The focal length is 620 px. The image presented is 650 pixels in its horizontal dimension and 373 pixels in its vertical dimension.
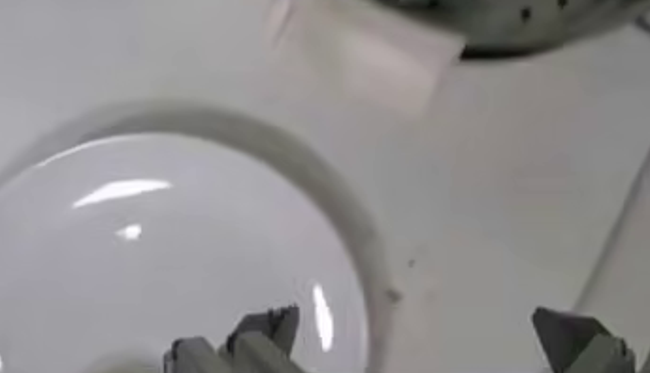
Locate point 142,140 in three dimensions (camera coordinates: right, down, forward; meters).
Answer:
(-0.128, -0.033, 0.453)

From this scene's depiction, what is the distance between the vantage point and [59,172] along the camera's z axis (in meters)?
0.457

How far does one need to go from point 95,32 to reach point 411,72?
287 mm

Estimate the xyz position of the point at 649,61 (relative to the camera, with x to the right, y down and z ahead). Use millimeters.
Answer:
(276, -107, 497)

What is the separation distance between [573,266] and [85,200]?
0.393m

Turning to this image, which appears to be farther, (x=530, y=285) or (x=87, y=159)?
(x=530, y=285)

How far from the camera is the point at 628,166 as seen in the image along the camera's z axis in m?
0.504

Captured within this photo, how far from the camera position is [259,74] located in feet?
1.582

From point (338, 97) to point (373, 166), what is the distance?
0.062 meters

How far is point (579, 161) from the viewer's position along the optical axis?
502 mm

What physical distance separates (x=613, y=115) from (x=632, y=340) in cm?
19.8

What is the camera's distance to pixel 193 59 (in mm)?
479

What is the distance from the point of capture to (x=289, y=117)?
1.597 feet

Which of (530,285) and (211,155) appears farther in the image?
(530,285)

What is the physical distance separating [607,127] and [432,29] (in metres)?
0.294

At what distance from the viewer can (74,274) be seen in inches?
18.99

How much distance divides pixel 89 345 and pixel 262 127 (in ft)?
0.693

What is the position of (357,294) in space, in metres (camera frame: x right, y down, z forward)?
(0.026, 0.084, 0.479)

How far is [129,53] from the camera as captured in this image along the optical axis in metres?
0.476

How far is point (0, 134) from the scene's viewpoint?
0.477 meters

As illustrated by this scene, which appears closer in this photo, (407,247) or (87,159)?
(87,159)
